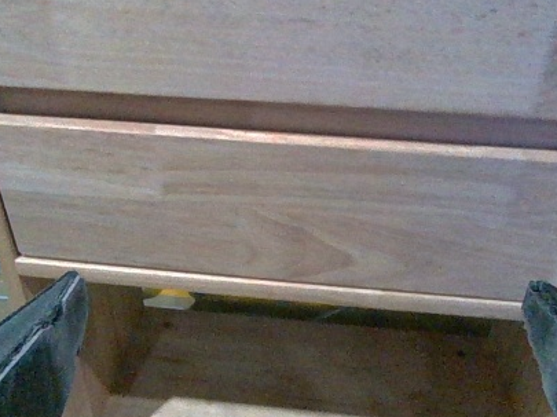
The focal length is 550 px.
From the camera, how far is the surface at (303, 229), in millimeters? Roughly is fine.
=> I'd estimate 418 mm.
Tell me how far into the scene the surface at (436, 286) sits, measured from the camera. In millimeters, please. Roughly is fine.
=> Around 441 mm.
Depth to the surface at (545, 48), please. In millimeters, please. Roughly is fine.
=> I'd estimate 329 mm.
Where along the depth axis is the surface at (424, 14), counting from the camera, in millimeters? Roughly is fine.
=> About 322 mm from the camera.
Who's closer to the camera, the surface at (352, 41) or the surface at (278, 262)?
=> The surface at (352, 41), by the look of it.
Let me know the depth of the surface at (330, 161). In millimeters, please. Roughly is fine.
=> 382 mm from the camera.
